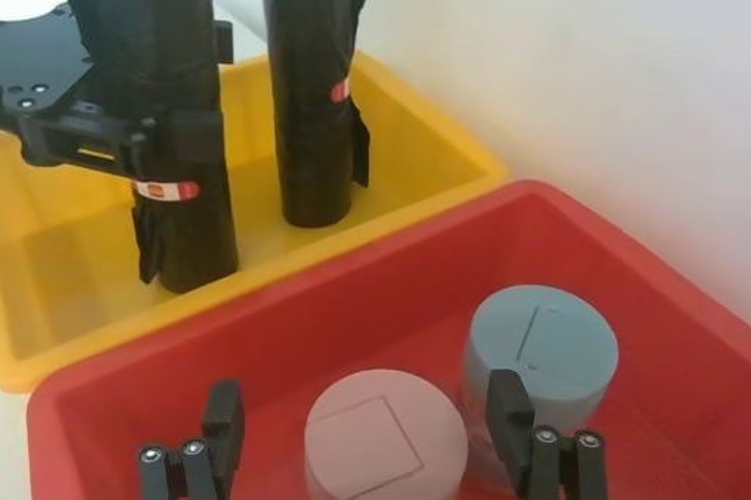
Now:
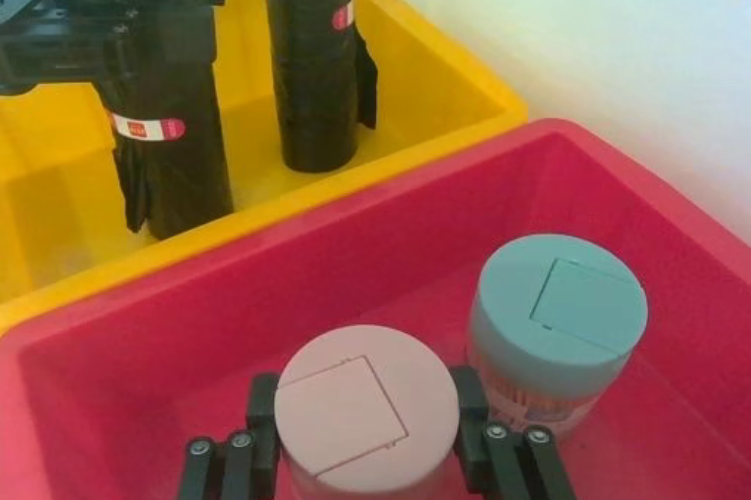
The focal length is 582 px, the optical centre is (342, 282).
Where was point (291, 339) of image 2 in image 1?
[297, 383]
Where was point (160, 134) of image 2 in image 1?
[176, 195]
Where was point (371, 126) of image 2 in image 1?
[364, 184]
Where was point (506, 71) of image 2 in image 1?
[486, 135]
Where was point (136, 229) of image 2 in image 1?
[148, 280]
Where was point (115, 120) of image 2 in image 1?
[136, 182]
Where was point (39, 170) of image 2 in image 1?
[53, 226]
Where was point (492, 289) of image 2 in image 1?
[482, 335]
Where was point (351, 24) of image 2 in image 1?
[347, 96]
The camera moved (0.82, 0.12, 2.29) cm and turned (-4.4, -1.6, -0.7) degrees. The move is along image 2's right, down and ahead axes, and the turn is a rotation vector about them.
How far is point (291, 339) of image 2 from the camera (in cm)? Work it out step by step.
Match in image 1: (297, 383)
Lens distortion: small
Without the rotation = (297, 383) rotated by (4.4, 1.6, 0.7) degrees = (313, 337)
Parallax in x = 313 - 291 = 22 px
Pixels from centre = 313 - 342 = -29 px
Depth = (focal length * move right - pixels from centre * move ahead) / parallax = (582 * 0.82 - (-29) * 2.29) / 22 = (477.24 - (-66.41)) / 22 = 543.65 / 22 = 24.7 cm
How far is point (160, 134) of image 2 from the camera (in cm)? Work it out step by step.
Match in image 1: (176, 195)
Lens distortion: small
Without the rotation = (176, 195) rotated by (4.4, 1.6, 0.7) degrees = (193, 148)
Parallax in x = 193 - 160 = 33 px
Pixels from centre = 193 - 342 = -149 px
Depth = (focal length * move right - pixels from centre * move ahead) / parallax = (582 * 0.82 - (-149) * 2.29) / 33 = (477.24 - (-341.21)) / 33 = 818.45 / 33 = 24.8 cm
